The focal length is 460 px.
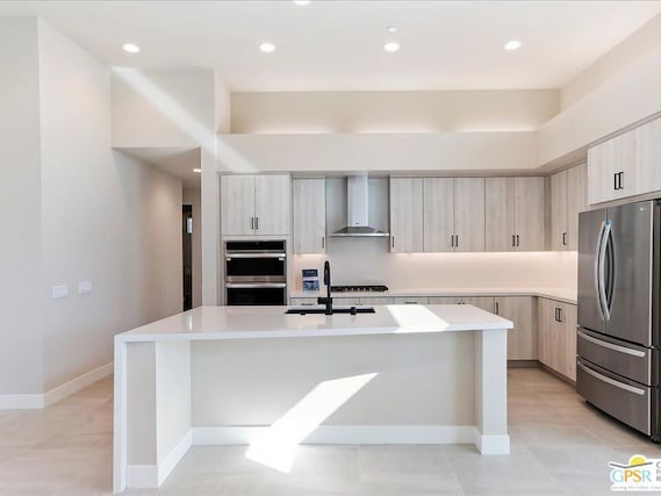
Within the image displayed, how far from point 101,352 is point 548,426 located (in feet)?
14.8

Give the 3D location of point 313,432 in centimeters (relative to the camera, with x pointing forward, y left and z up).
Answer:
(323, 12, -130)

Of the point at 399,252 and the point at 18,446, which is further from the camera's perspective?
the point at 399,252

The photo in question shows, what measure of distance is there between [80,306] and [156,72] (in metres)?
2.67

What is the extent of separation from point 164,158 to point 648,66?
507 cm

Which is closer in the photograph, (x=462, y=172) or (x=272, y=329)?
(x=272, y=329)

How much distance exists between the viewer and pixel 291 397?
324cm

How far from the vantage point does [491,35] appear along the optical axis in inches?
168

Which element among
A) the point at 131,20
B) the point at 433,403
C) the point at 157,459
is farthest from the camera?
the point at 131,20

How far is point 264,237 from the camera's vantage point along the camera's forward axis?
538 centimetres

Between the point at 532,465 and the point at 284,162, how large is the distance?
387 cm

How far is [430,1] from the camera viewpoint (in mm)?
3720

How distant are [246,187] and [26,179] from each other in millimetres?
2125

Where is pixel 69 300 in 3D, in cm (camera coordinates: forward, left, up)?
(453, 254, -51)

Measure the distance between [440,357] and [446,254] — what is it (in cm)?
290

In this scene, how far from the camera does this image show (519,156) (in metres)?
5.24

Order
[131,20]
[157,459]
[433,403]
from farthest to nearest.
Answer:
[131,20] > [433,403] > [157,459]

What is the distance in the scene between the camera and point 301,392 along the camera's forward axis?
324 cm

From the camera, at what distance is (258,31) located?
4.27 metres

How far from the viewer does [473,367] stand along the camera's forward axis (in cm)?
321

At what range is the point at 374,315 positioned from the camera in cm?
325

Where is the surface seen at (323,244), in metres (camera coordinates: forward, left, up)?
(5.64, 0.08, 0.04)

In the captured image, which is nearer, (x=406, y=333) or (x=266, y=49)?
(x=406, y=333)
